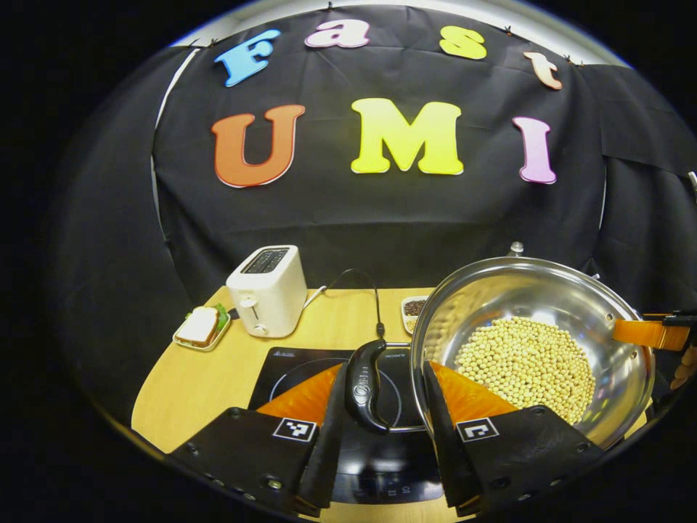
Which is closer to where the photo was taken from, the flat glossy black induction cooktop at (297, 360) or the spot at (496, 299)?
the spot at (496, 299)
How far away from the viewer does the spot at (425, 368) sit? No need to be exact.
12 cm
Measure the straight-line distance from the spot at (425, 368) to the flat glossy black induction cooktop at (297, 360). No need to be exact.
30 cm
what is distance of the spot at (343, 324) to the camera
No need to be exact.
51 cm
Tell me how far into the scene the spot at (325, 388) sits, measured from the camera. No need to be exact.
11 cm
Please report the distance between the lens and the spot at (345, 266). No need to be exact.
73 cm
